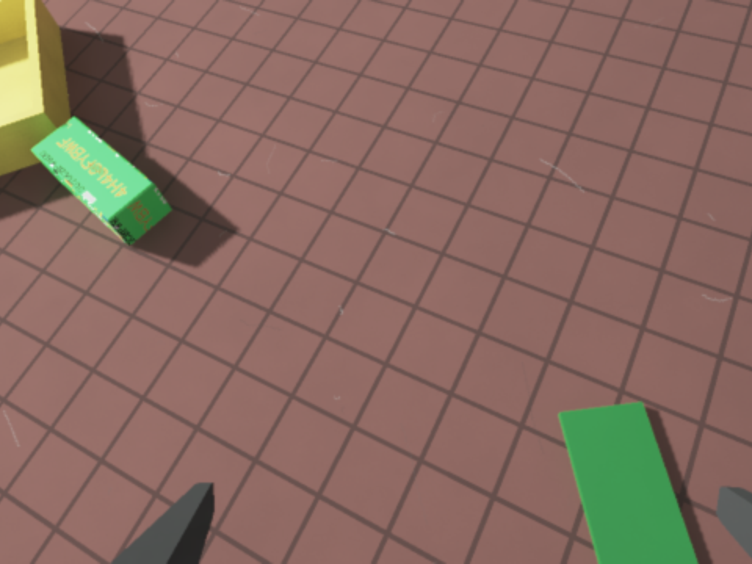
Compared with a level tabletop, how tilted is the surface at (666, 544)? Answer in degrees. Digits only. 0
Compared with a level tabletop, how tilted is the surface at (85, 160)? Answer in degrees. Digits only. 0
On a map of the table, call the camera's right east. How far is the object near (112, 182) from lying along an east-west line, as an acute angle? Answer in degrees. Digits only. 42
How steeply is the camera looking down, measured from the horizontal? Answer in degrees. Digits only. 62
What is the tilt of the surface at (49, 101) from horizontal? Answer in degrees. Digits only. 89
